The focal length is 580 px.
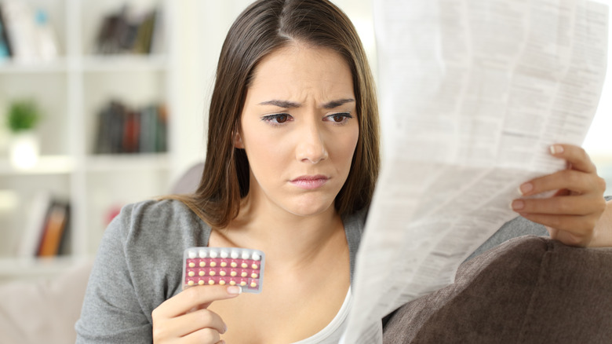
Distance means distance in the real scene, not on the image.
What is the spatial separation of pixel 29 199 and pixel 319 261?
8.16 ft

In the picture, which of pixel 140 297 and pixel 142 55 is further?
pixel 142 55

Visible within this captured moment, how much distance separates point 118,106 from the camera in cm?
305

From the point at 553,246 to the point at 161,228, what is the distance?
2.47ft

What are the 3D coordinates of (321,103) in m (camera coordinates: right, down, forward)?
(0.03, -0.12, 1.00)

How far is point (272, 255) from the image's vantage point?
124 centimetres

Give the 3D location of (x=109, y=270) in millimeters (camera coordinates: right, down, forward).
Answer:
(-382, 191, 1134)

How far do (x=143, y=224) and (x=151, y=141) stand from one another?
202 cm

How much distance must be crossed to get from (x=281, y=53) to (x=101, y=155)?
2.30m

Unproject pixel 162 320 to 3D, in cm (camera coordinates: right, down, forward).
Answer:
(-22, 23, 88)

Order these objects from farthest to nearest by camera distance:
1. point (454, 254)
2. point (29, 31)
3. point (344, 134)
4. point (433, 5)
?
point (29, 31), point (344, 134), point (454, 254), point (433, 5)

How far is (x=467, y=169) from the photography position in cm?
67

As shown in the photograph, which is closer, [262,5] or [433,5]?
[433,5]

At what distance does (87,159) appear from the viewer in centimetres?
308

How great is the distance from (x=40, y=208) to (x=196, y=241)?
6.94 feet

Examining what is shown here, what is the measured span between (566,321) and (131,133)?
105 inches

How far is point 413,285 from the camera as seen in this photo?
2.55 ft

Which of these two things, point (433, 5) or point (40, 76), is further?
point (40, 76)

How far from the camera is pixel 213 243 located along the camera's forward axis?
48.5 inches

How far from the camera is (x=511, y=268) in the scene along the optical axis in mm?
809

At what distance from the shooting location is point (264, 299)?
119 cm

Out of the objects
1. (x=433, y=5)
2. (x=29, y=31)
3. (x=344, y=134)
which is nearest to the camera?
(x=433, y=5)

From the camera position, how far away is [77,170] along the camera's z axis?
120 inches
